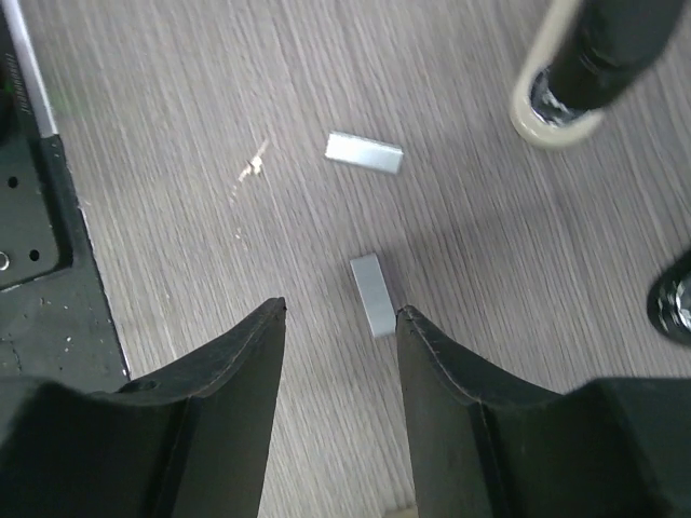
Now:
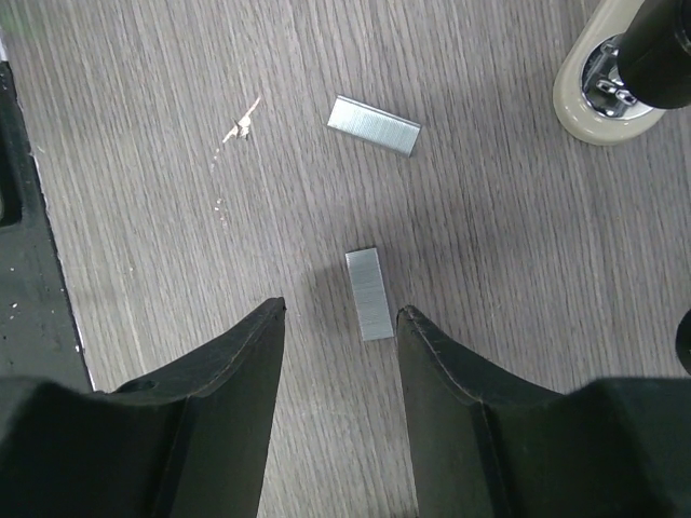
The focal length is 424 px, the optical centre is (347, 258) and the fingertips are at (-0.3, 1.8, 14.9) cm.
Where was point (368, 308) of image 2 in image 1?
[375, 307]
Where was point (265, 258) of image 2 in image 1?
[282, 274]
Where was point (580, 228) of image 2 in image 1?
[548, 219]
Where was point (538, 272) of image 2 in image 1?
[518, 261]
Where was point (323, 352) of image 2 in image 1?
[339, 351]
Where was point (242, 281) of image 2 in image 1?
[264, 296]
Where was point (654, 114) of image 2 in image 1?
[595, 118]
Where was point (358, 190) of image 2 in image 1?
[356, 207]
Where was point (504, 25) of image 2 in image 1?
[462, 62]
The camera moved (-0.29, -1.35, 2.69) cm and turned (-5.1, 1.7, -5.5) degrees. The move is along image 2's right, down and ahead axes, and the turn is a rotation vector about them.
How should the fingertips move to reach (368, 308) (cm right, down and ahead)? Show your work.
Match in image 1: (375, 307)
Lens distortion: small
Corrected for the turn = (375, 307) rotated by (5.1, -1.7, 5.5) degrees = (359, 271)
Parallax in y = 271 - 308 = -37 px
Pixels from centre = 271 - 258 = 13 px
Depth = (focal length · move down - pixels from centre · move ahead) / parallax = (424 · (-1.35) - 13 · 2.69) / (-37) = (-572.4 - 34.97) / (-37) = -607.37 / (-37) = 16.4 cm
Right of the camera = (x - centre x) · depth / focal length = (368 - 347) · 16.4 / 424 = 0.8 cm
Down from the camera = (y - centre y) · depth / focal length = (308 - 258) · 16.4 / 424 = 1.9 cm
Offset = (right, down, depth) - fingertips = (0.8, 1.9, 16.4) - (-0.3, 1.8, 14.9) = (1.1, 0.1, 1.5) cm
Is that point where the fingertips would close? maybe
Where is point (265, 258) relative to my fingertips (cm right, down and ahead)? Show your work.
Match in image 1: (282, 274)
Lens distortion: small
Corrected for the turn = (282, 274) rotated by (5.1, -1.7, 5.5) degrees = (270, 229)
Parallax in y = 229 - 258 = -29 px
Pixels from centre = 229 - 258 = -29 px
Depth = (focal length · move down - pixels from centre · move ahead) / parallax = (424 · (-1.35) - (-29) · 2.69) / (-29) = (-572.4 - (-78.01)) / (-29) = -494.39 / (-29) = 17.0 cm
Right of the camera = (x - centre x) · depth / focal length = (265 - 347) · 17.0 / 424 = -3.3 cm
Down from the camera = (y - centre y) · depth / focal length = (258 - 258) · 17.0 / 424 = 0.0 cm
Offset = (right, down, depth) - fingertips = (-3.3, 0.0, 17.0) - (-0.3, 1.8, 14.9) = (-3.0, -1.8, 2.1) cm
Is that point where the fingertips would close? no
